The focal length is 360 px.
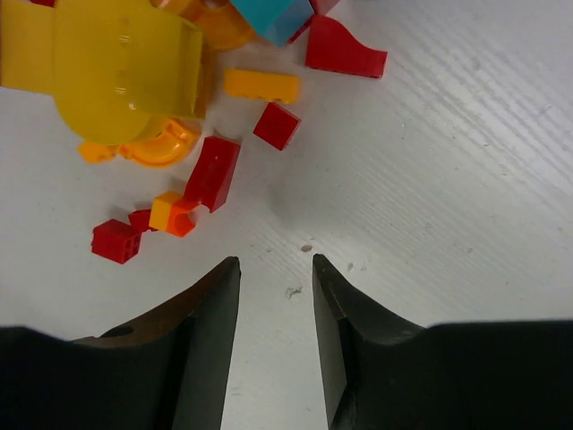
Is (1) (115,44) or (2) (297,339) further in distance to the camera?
(2) (297,339)

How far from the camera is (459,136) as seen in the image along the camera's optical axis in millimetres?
155

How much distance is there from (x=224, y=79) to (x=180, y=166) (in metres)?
0.05

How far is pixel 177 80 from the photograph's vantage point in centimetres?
11.8

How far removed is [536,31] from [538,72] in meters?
0.01

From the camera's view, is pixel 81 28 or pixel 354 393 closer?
pixel 354 393

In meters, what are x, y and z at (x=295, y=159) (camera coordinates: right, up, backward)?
(0.004, 0.028, -0.172)

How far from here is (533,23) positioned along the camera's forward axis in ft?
0.45

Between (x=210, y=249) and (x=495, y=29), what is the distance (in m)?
0.17

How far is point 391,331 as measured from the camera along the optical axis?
0.232ft

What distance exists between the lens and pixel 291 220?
0.18 m

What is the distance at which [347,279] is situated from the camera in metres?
0.19

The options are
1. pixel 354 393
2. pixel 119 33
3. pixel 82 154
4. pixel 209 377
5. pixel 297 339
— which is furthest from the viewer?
pixel 297 339

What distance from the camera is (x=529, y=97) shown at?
0.476 ft

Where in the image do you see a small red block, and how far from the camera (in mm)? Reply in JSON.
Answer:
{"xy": [116, 240], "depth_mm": 190}

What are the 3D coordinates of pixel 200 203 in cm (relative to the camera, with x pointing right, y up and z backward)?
(-4.4, 0.7, -17.6)

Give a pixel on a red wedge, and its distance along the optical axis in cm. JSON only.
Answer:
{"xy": [345, 54], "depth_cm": 14.0}

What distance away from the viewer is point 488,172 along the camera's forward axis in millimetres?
158

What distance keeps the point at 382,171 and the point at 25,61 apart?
153 mm
